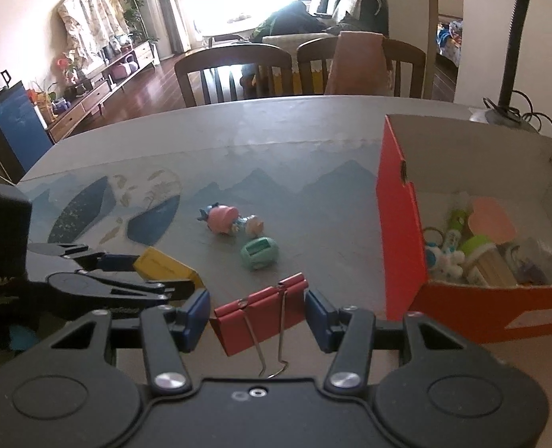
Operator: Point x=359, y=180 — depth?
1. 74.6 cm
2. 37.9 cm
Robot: 2.
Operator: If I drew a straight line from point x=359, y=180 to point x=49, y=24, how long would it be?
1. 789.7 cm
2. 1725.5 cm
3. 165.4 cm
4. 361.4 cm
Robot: 4.
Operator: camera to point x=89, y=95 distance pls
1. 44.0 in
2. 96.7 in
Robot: 2.
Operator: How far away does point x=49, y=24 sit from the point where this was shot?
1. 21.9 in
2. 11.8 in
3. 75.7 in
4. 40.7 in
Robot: 3.
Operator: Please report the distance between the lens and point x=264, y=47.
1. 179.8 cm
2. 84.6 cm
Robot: 2.
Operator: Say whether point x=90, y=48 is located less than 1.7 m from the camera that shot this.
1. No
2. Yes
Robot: 1.
